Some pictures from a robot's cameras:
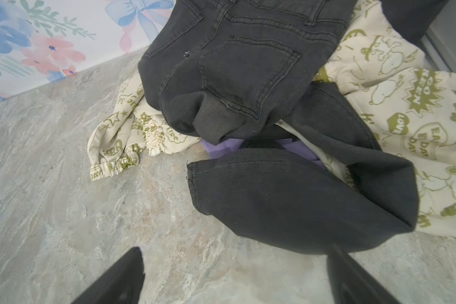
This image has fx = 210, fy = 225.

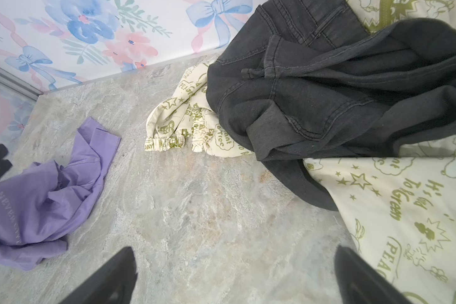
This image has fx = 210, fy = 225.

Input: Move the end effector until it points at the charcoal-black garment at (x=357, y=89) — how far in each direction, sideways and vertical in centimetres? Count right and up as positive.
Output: [16, 2]
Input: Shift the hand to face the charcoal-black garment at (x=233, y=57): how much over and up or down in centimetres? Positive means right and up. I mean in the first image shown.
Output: [0, 5]
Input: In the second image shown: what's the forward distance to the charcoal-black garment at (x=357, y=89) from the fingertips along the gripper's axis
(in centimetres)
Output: 20
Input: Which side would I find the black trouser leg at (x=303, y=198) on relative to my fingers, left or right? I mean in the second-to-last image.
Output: right
